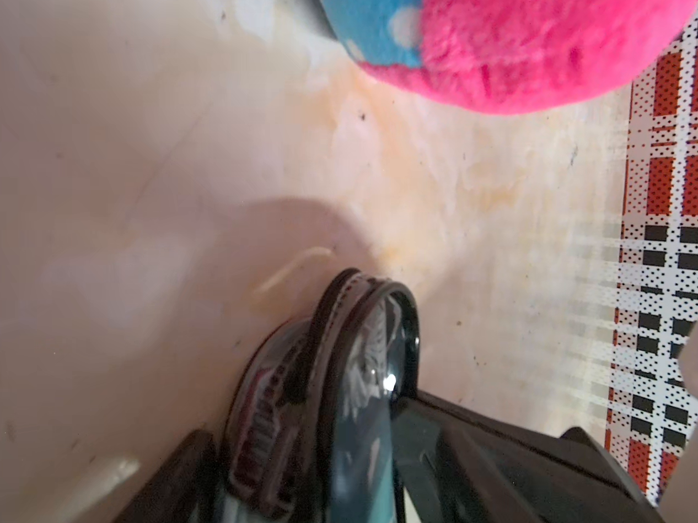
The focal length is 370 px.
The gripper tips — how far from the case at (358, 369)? Estimated at 0.021 m.
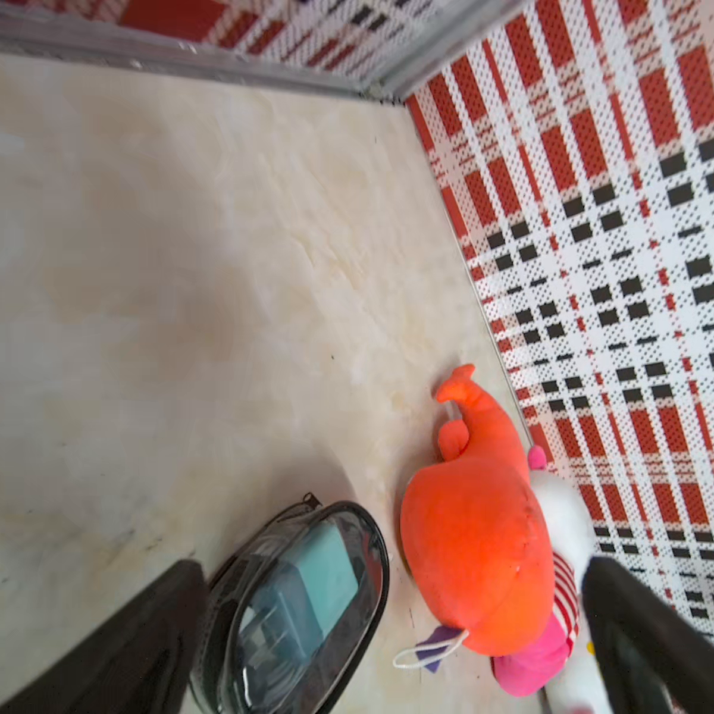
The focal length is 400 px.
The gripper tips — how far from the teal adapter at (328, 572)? Estimated at 0.124 m.
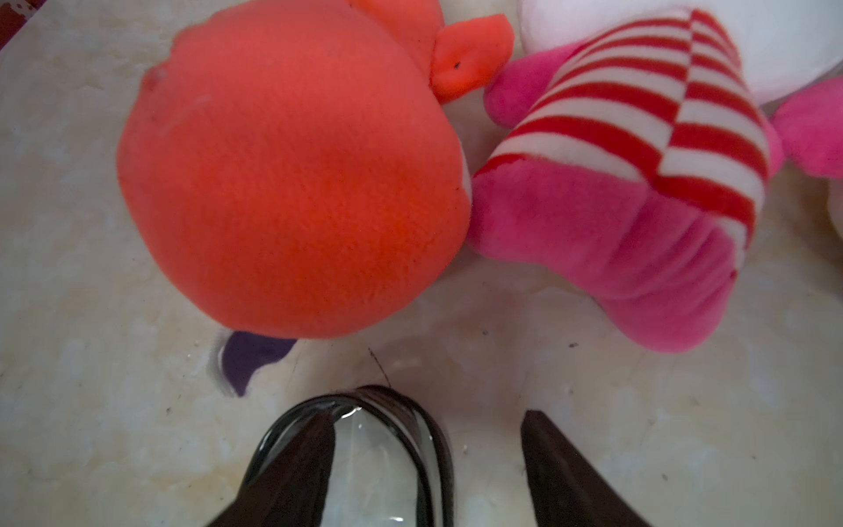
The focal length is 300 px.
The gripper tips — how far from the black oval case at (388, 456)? Estimated at 0.055 m.
